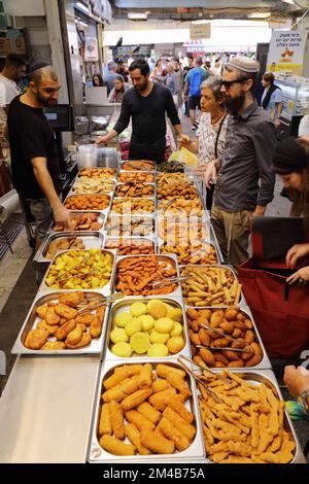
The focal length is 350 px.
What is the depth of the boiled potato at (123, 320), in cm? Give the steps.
Edges: (128, 312), (116, 326)
True size ≈ 10.1 cm
Size in the image = √((128 - 116)² + (326 - 312)²) = 18 px
Depth = focal length · true size / size in the image = 350 · 10.1 / 18 = 196.4 cm
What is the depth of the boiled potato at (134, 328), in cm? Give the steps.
Edges: (124, 330), (141, 322)
True size ≈ 9.7 cm
Size in the image = √((141 - 124)² + (330 - 322)²) = 19 px
Depth = focal length · true size / size in the image = 350 · 9.7 / 19 = 178.7 cm
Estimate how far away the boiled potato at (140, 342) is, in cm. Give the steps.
Edges: (140, 332), (140, 355)
True size ≈ 11.7 cm
Size in the image = 355 - 332 = 23 px
Depth = focal length · true size / size in the image = 350 · 11.7 / 23 = 178.0 cm
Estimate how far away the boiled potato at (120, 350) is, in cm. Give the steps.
Edges: (111, 349), (131, 350)
True size ≈ 10.3 cm
Size in the image = √((131 - 111)² + (350 - 349)²) = 20 px
Depth = focal length · true size / size in the image = 350 · 10.3 / 20 = 180.3 cm
